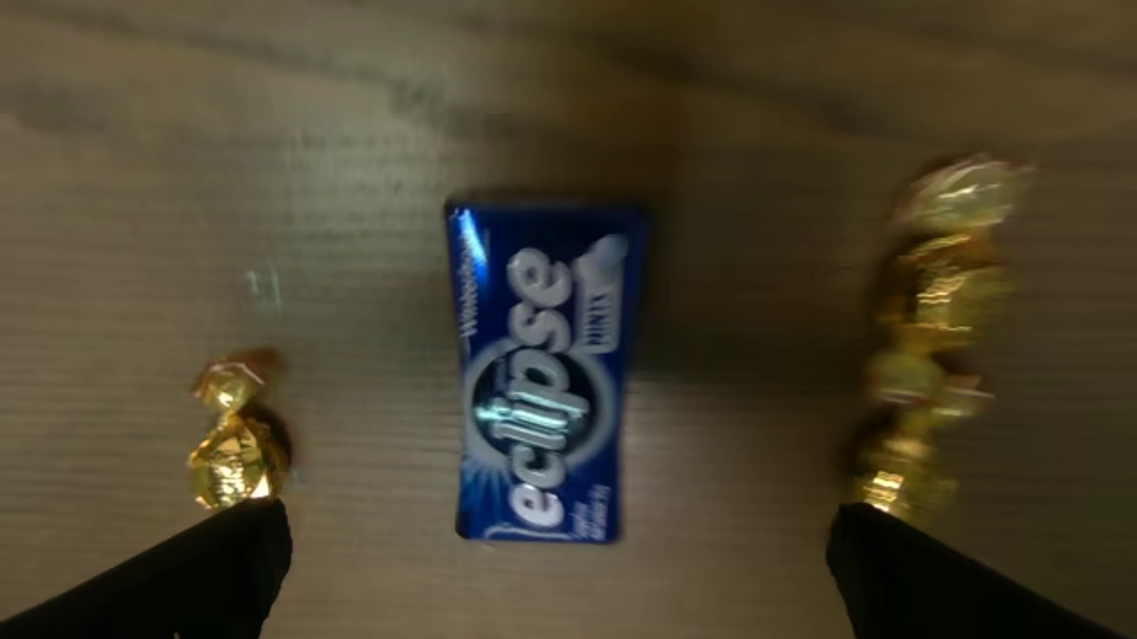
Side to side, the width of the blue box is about 0.03 m.
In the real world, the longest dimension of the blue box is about 0.07 m.
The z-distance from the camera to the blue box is 0.11 m.
